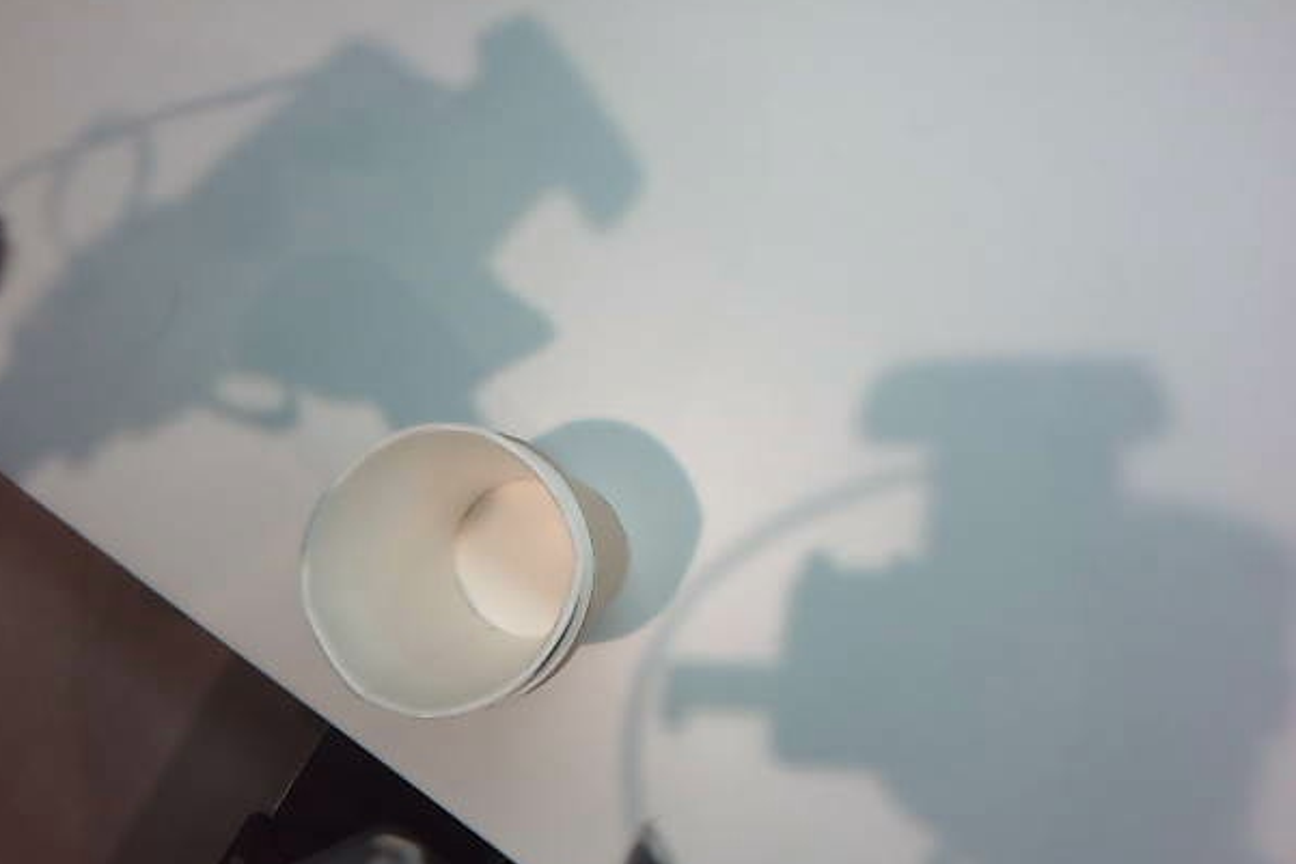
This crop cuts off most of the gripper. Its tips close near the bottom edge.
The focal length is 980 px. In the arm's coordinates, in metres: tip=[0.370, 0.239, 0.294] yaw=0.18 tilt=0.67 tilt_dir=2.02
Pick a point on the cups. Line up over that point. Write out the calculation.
Cups: at (456, 567)
Where the gripper would land: (750, 637)
Error right in the image ~ -0.098 m
Error up in the image ~ 0.022 m
Image right, in the arm's axes = (cos(yaw), sin(yaw)) = (cos(0.18), sin(0.18)) = (0.984, 0.179)
Image up, in the arm's axes = (-sin(yaw), cos(yaw)) = (-0.179, 0.984)
Move = error right * image right + error up * image up = -0.098 * (0.984, 0.179) + 0.022 * (-0.179, 0.984) = (-0.100, 0.004) m
New position = tip + move = (0.370, 0.239) + (-0.100, 0.004) = (0.270, 0.243) m
Length of the move = sqrt((-0.100)**2 + 0.004**2) = 0.100 m
Lined up before moving (within 0.02 m)? 0.100 >= 0.02, so no
